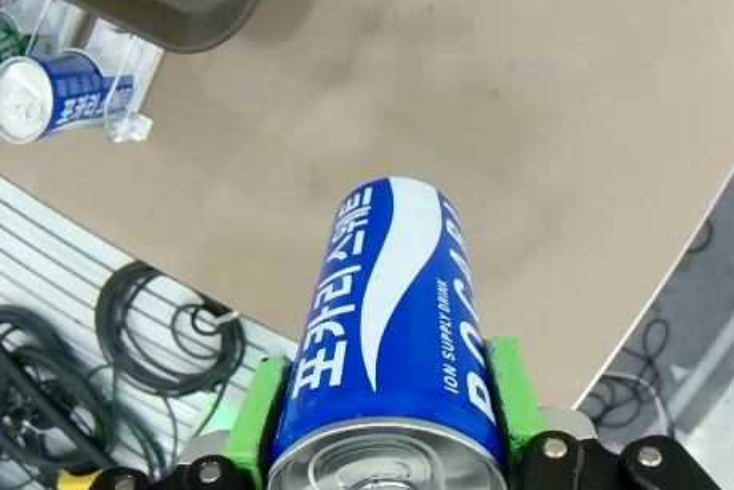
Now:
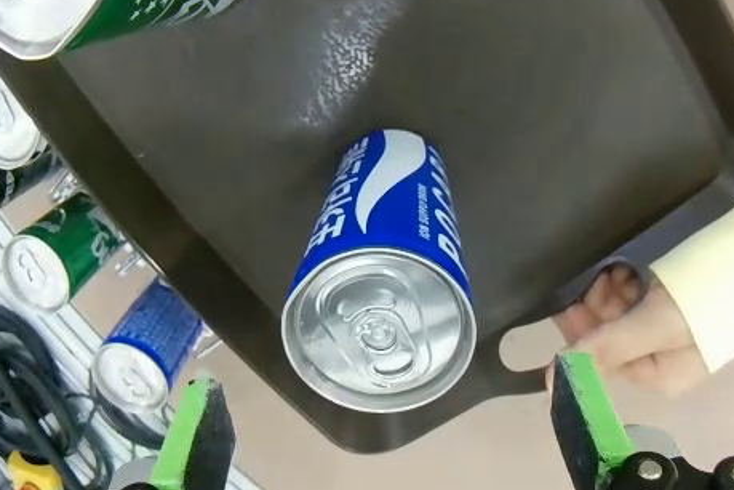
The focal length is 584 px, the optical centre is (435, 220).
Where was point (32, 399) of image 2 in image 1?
[56, 392]
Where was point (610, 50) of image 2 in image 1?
out of view
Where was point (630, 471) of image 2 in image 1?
on the gripper
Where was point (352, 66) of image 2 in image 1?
out of view
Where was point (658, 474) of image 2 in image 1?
on the gripper
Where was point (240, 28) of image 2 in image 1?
out of view
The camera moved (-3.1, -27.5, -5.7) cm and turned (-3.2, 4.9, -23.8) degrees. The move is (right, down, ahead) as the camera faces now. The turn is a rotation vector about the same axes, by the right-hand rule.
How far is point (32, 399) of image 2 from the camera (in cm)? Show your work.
Same point in image 1: (56, 392)
Lens distortion: too large to triangulate
Depth by eye ≈ 62.2 cm
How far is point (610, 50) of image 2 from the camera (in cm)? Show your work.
Same point in image 1: out of view, so can't triangulate
Depth by eye ≈ 26.9 cm
